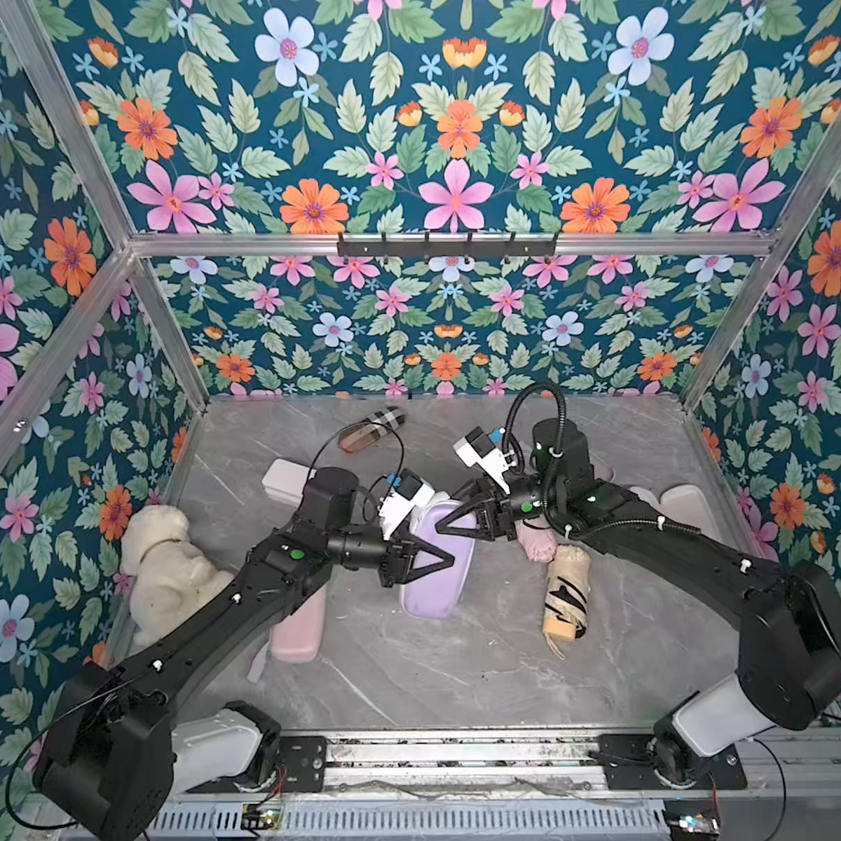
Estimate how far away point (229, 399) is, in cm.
124.8
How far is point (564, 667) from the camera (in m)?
0.844
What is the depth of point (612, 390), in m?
1.256
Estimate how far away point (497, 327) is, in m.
1.121
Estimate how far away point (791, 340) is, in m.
0.938
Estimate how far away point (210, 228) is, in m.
0.938
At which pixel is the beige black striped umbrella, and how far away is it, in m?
(570, 567), 0.912 m
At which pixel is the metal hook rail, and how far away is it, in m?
(383, 249), 0.936 m
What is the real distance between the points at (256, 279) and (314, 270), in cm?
11.8
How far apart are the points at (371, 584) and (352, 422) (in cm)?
39.0
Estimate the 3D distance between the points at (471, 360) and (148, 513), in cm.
73.6
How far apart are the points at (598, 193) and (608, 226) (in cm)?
7.0
